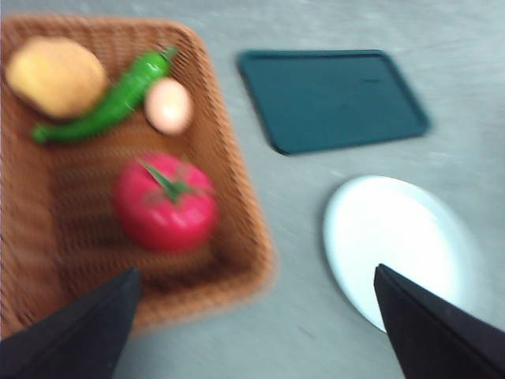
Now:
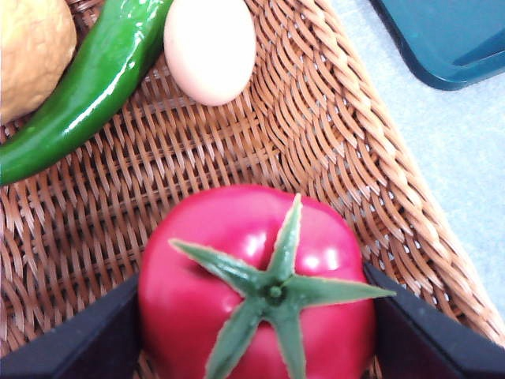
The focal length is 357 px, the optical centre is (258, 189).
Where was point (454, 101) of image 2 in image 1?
[286, 160]
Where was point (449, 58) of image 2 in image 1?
[286, 139]
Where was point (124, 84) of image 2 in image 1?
[121, 114]
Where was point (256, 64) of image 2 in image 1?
[188, 120]
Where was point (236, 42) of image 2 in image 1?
[179, 107]
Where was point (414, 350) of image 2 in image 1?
on the gripper
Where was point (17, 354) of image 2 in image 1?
on the gripper
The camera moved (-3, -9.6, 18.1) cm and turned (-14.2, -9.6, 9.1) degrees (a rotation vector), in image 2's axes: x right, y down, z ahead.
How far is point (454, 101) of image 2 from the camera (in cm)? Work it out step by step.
Same point in image 1: (286, 160)
Lens distortion: small
Corrected for the turn = (286, 160) rotated by (14.2, 9.6, -9.1) degrees = (338, 56)
Disparity in x = 338 - 454 = -116 px
Pixels from centre = 338 - 258 = 80 px
Depth = (focal length * move right - pixels from centre * move ahead) / disparity = (357 * (-3) - 80 * 18.1) / (-116) = (-1071 - 1448) / (-116) = -2519 / (-116) = 21.7 cm
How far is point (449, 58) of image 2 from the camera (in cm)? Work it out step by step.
Same point in image 1: (286, 139)
Lens distortion: small
Corrected for the turn = (286, 139) rotated by (14.2, 9.6, -9.1) degrees = (335, 32)
Disparity in x = 335 - 449 = -114 px
Pixels from centre = 335 - 258 = 77 px
Depth = (focal length * move right - pixels from centre * move ahead) / disparity = (357 * (-3) - 77 * 18.1) / (-114) = (-1071 - 1393.7) / (-114) = -2464.7 / (-114) = 21.6 cm
